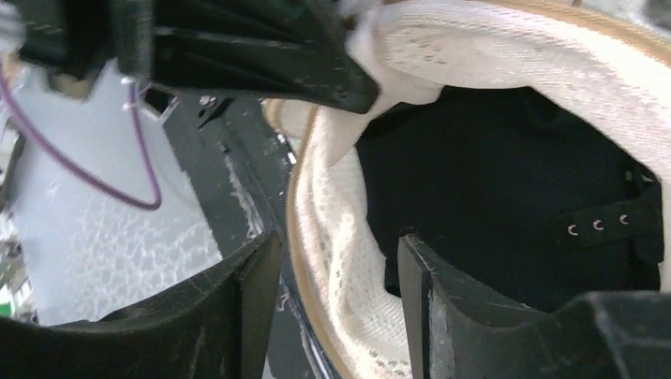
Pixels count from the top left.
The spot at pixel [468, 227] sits 229 millimeters from the camera.
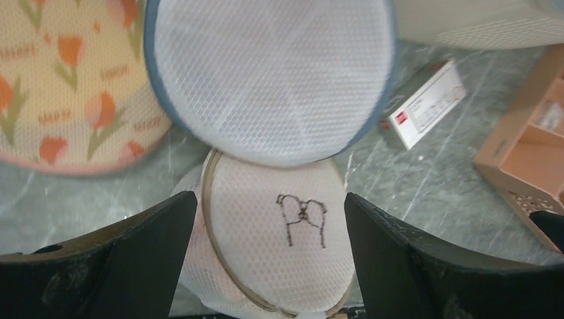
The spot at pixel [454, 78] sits 356 millimeters from the camera.
